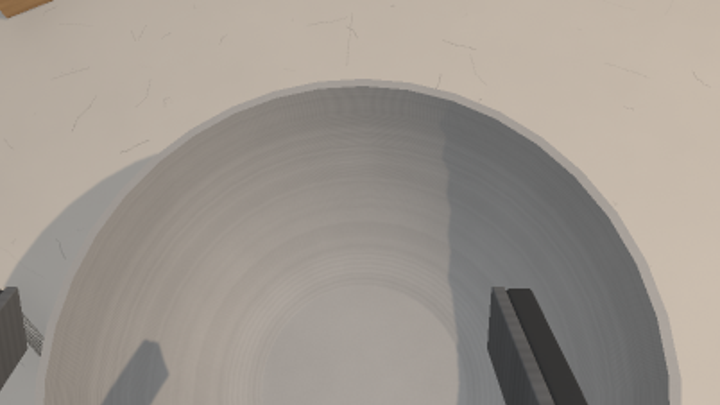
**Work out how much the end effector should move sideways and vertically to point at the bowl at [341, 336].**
right: 0.7 inches / down: 3.5 inches

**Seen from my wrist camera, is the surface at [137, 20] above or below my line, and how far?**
up: 0.3 inches

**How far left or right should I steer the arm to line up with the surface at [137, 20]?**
left: 3.4 inches

